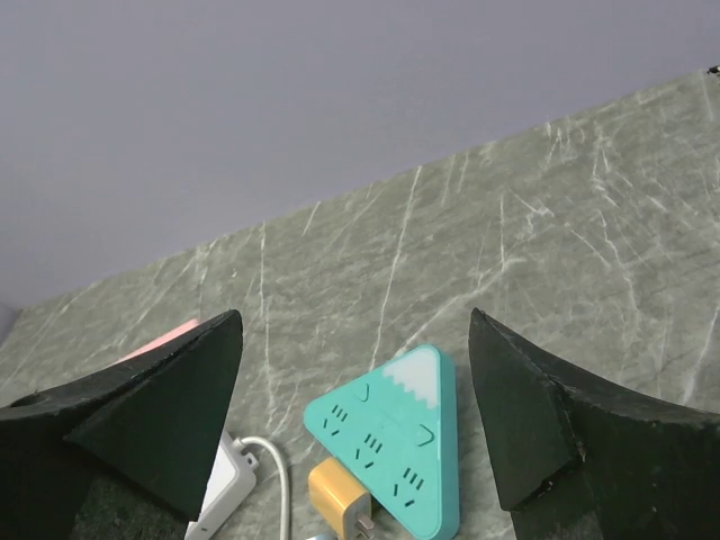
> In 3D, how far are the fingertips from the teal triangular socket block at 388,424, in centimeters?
21
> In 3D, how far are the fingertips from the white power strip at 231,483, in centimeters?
30
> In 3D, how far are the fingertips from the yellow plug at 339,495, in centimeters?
22
